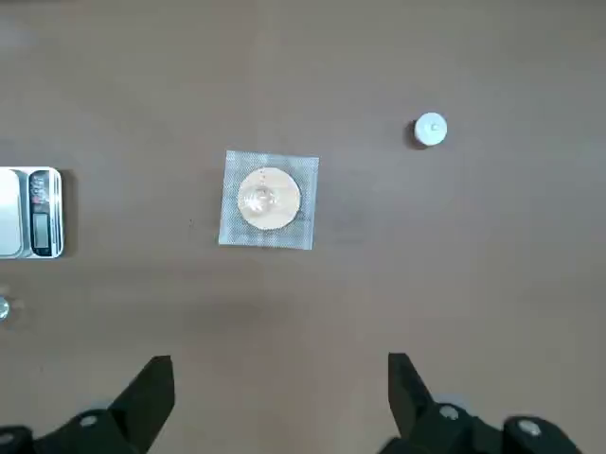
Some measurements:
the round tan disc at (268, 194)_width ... 8 centimeters
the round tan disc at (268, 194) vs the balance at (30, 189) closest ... the round tan disc
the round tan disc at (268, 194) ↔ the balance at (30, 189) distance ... 41 centimeters
